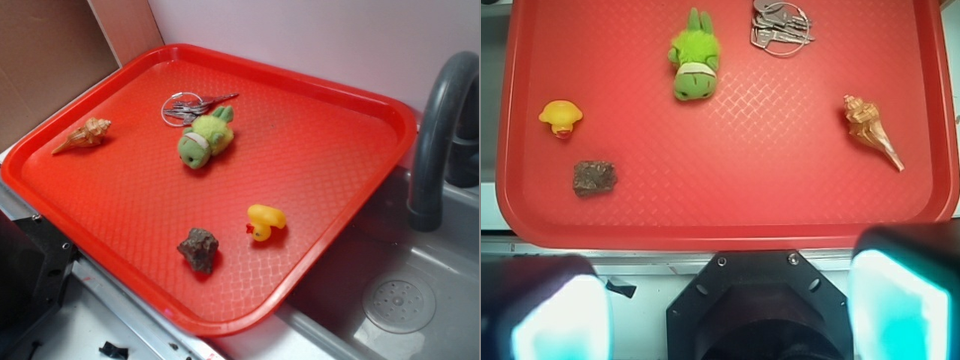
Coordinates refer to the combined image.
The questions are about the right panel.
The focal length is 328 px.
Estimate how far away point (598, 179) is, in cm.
26.2
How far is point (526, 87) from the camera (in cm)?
29.1
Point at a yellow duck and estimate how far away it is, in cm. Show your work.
Pixel: (560, 117)
Edges: (546, 105), (573, 127)
Size in pixels = √((573 - 546)² + (127 - 105)²) = 35 px
Actual size ≈ 2.8 cm
Distance from the camera = focal length × actual size / size in pixels = 328 × 2.8 / 35 = 26.2 cm
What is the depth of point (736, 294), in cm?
24.1
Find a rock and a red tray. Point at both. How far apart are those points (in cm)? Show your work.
Rock: at (594, 179), depth ≈ 26.1 cm
Red tray: at (728, 218), depth ≈ 28.0 cm
Offset in the image plane ≈ 11.4 cm
Depth offset = 28.0 - 26.1 = 1.9 cm
Straight-line distance = √(offset in the image plane² + depth offset²) = √(11.4² + 1.9²) = 11.6 cm
